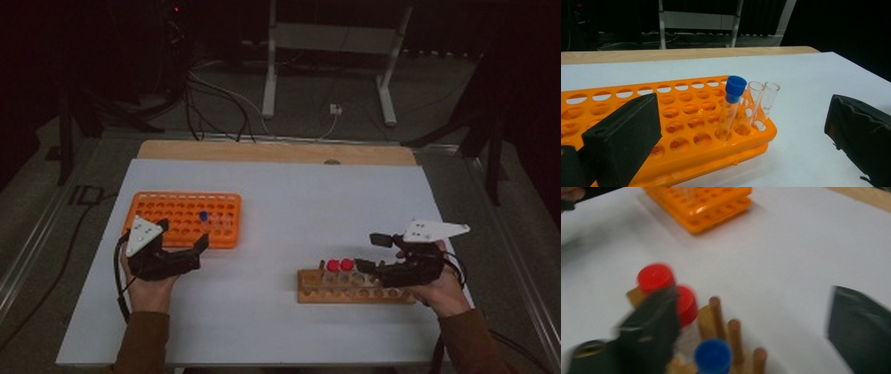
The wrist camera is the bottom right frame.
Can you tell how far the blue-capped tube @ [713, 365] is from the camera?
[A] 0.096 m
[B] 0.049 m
A
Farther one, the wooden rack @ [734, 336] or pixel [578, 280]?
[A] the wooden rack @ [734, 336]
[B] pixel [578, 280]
B
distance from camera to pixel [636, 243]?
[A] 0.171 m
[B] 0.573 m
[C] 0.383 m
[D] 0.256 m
C
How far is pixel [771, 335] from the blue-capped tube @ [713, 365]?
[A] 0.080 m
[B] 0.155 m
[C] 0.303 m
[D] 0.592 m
B
